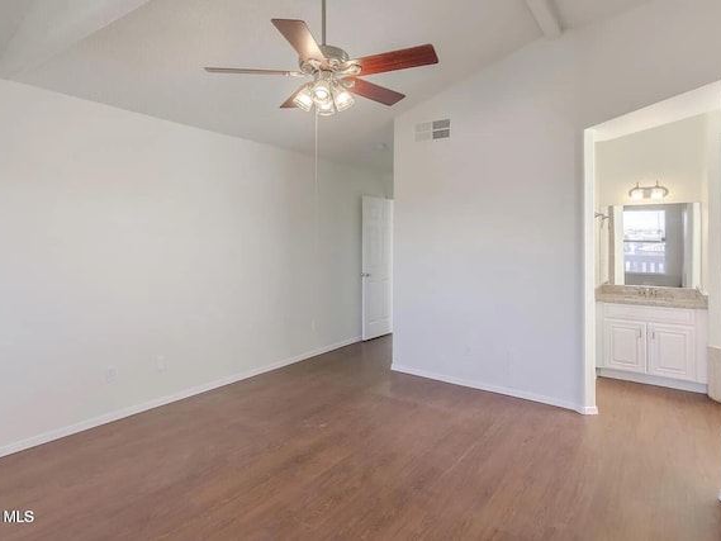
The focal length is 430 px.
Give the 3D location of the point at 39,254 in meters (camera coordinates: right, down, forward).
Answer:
(-2.33, -0.12, 3.07)

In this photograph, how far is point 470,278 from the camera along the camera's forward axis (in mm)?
4386

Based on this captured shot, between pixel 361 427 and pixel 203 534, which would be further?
pixel 361 427

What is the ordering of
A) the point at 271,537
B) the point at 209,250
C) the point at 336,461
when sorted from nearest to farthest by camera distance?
the point at 271,537, the point at 336,461, the point at 209,250

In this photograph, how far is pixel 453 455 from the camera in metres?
2.99

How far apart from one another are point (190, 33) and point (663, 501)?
404 cm

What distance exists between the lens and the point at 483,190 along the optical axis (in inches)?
168

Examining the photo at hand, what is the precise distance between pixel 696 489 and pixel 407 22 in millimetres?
3567

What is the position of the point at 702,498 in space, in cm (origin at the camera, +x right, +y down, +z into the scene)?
(193, 129, 247)

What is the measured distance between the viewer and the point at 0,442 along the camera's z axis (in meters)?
2.91

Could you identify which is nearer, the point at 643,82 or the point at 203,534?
the point at 203,534

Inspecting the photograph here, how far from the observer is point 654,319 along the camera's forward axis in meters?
4.27

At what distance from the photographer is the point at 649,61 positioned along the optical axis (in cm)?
307

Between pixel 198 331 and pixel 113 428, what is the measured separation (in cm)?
114

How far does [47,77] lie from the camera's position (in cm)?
295

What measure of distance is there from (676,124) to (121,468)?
5.70 m

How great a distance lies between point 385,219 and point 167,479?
16.3ft

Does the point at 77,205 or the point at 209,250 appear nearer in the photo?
the point at 77,205

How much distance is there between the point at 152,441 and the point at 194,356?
1126mm

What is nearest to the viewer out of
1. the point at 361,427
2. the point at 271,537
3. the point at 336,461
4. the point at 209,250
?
the point at 271,537

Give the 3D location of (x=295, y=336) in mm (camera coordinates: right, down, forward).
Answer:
(-819, 829, 5409)

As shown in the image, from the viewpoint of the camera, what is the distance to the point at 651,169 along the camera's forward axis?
4.55 meters

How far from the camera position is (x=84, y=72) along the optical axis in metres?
2.98
